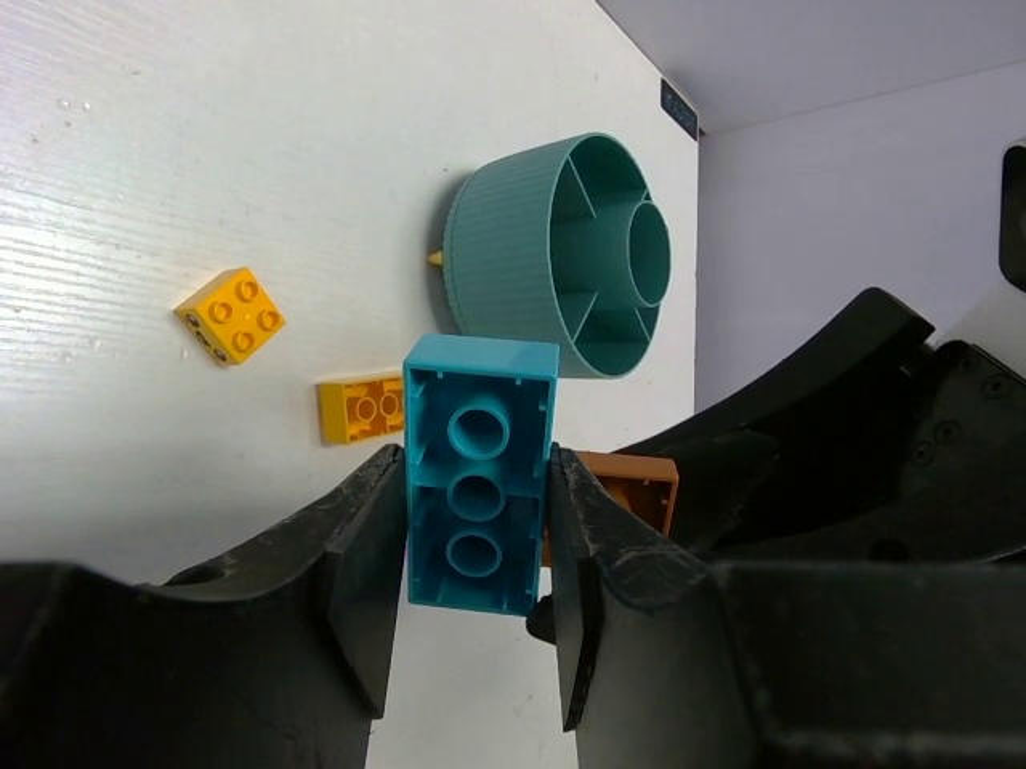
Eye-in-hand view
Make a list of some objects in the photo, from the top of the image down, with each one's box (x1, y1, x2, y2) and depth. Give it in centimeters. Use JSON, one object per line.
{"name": "teal plastic container", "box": [442, 133, 672, 378], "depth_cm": 37.4}
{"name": "yellow toy brick", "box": [175, 268, 285, 365], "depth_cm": 26.9}
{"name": "yellow toy brick", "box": [317, 373, 404, 444], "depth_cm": 32.5}
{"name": "orange toy brick", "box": [543, 452, 678, 566], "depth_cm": 16.3}

